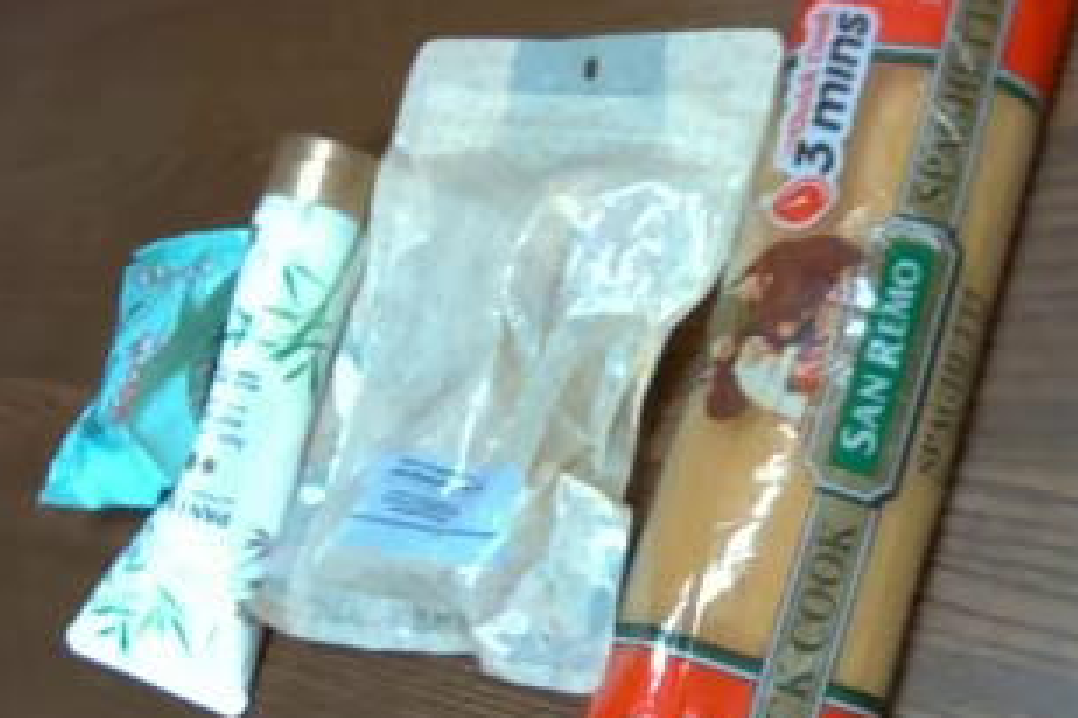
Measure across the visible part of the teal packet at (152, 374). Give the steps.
Actual size ≈ 12.1 cm
Endpoints: (102, 506), (208, 231)
Apparent size = √((208 − 102)² + (506 − 231)²) = 295 px
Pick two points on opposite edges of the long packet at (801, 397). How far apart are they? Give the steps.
Actual size ≈ 7.1 cm
Endpoints: (709, 372), (959, 440)
Apparent size = √((959 − 709)² + (440 − 372)²) = 259 px
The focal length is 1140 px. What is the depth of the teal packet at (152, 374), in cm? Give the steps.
Distance from the camera = focal length × actual size ÷ apparent size = 1140 × 12.1 ÷ 295 = 46.8 cm
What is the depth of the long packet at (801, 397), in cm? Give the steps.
Distance from the camera = focal length × actual size ÷ apparent size = 1140 × 7.1 ÷ 259 = 31.3 cm
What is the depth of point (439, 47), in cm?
43.5
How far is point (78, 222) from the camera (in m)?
0.561
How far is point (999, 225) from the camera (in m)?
0.320
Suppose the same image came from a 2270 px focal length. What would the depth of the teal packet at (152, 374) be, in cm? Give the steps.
Distance from the camera = focal length × actual size ÷ apparent size = 2270 × 12.1 ÷ 295 = 93.1 cm
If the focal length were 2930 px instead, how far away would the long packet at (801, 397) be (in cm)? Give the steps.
Distance from the camera = focal length × actual size ÷ apparent size = 2930 × 7.1 ÷ 259 = 80.3 cm
